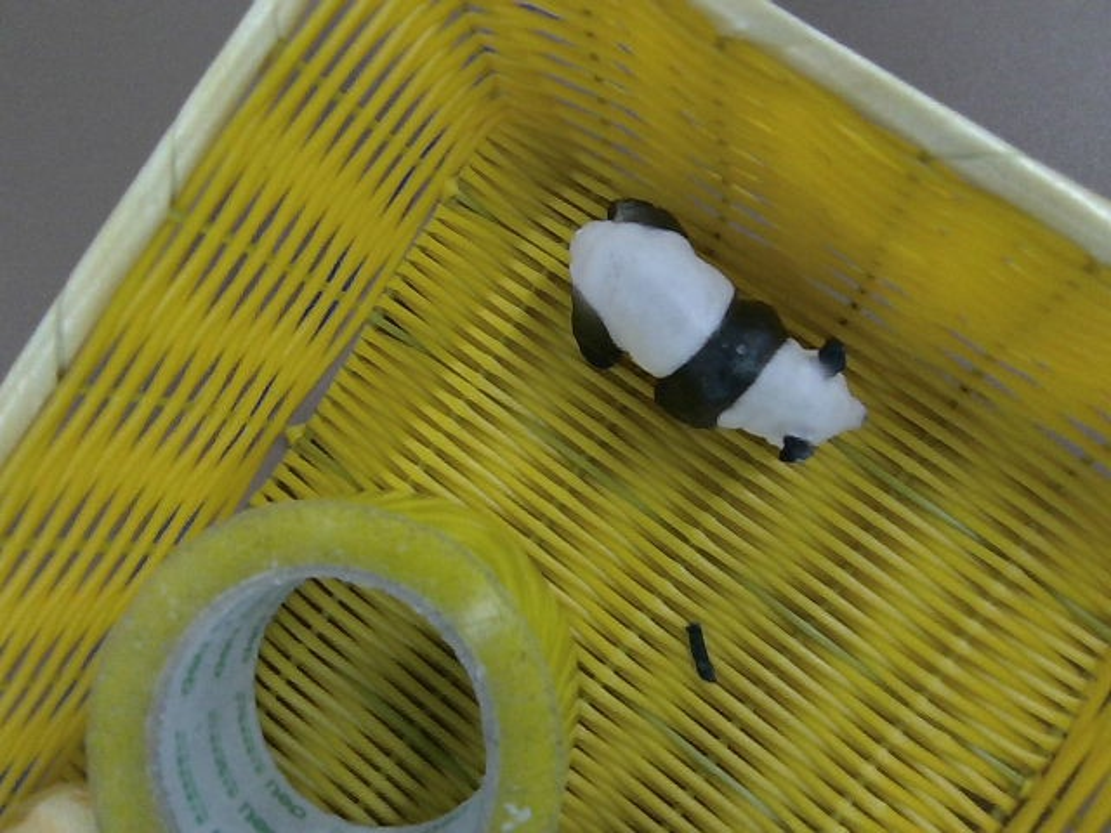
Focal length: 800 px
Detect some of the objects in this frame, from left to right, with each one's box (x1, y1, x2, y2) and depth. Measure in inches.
1. yellow woven basket: [0, 0, 1111, 831]; 8.9 in
2. clear yellow tape roll: [89, 498, 576, 833]; 7.7 in
3. panda figurine: [569, 200, 866, 463]; 7.2 in
4. small black plastic piece: [571, 290, 621, 370]; 8.4 in
5. small black plastic piece: [608, 198, 687, 238]; 8.1 in
6. small black plastic piece: [654, 297, 786, 427]; 7.2 in
7. small black plastic piece: [686, 623, 717, 682]; 8.7 in
8. small black plastic piece: [779, 436, 814, 463]; 7.3 in
9. small black plastic piece: [818, 338, 847, 377]; 7.3 in

